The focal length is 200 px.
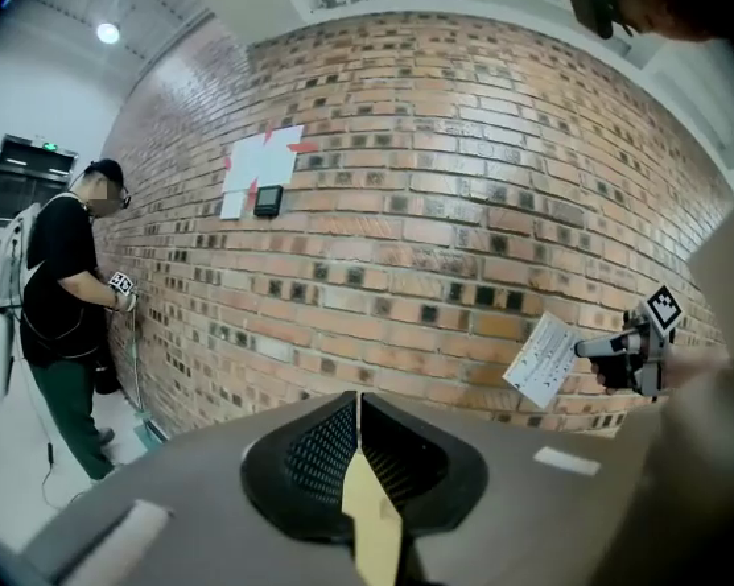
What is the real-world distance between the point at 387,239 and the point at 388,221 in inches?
1.77

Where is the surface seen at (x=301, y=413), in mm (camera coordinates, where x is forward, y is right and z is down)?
(78, -29, 55)

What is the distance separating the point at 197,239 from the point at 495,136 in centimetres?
100.2

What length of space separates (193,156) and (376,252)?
94.8cm

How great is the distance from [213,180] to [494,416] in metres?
1.168

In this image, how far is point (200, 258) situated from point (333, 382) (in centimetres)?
63.9

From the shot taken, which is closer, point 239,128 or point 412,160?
point 412,160

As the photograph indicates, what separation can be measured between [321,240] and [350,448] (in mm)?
463

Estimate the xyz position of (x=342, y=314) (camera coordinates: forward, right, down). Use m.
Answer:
(0.481, -0.060, 0.053)

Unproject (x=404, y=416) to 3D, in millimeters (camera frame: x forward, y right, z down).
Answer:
(80, 18, 55)

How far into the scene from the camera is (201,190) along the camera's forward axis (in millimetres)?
580

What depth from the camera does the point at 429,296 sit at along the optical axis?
1.446 feet

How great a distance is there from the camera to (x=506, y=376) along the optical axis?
28.5 centimetres

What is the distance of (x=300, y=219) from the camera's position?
498mm

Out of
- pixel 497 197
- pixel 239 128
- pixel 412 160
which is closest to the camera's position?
pixel 497 197

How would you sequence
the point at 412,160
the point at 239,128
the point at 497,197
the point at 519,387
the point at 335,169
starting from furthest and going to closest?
1. the point at 239,128
2. the point at 335,169
3. the point at 412,160
4. the point at 497,197
5. the point at 519,387

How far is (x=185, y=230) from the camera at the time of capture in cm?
60.0

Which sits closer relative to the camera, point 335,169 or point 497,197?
point 497,197

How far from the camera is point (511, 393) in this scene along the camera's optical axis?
15.82 inches

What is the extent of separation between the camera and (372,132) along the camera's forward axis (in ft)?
1.493

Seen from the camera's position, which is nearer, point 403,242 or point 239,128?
point 403,242

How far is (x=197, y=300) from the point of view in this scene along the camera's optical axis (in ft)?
1.931

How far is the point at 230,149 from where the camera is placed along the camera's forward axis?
54.9 centimetres
